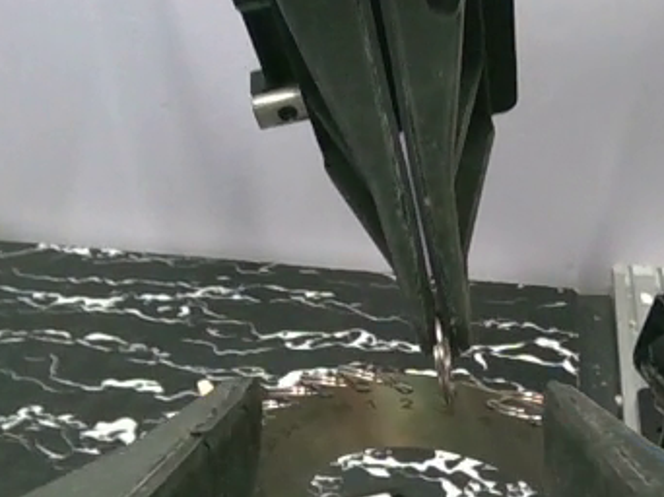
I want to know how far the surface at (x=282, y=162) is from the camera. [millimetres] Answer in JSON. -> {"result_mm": 765}
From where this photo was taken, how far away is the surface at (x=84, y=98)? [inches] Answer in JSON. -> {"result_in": 31}
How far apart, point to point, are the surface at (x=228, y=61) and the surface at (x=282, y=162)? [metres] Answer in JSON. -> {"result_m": 0.11}
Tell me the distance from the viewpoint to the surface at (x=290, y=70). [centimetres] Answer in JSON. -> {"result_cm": 23}
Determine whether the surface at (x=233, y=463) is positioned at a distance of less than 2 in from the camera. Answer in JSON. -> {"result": false}
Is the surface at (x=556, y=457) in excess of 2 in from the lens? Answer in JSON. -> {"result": true}
